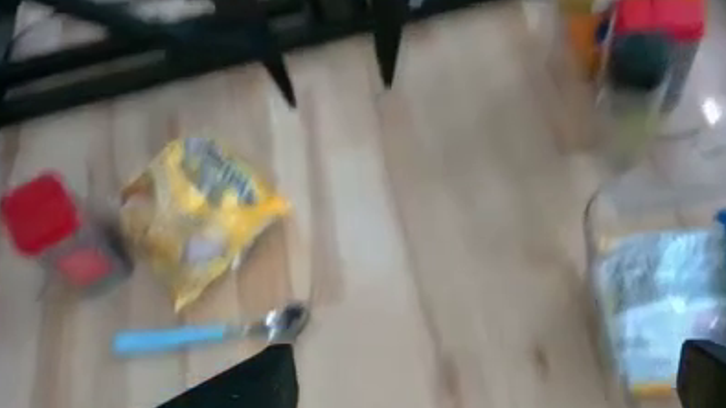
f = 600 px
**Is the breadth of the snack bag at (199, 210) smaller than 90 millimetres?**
No

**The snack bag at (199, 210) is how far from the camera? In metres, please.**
The camera is 0.468 metres from the snack bag at (199, 210).

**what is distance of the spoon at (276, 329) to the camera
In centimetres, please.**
Looks like 45.5 centimetres.

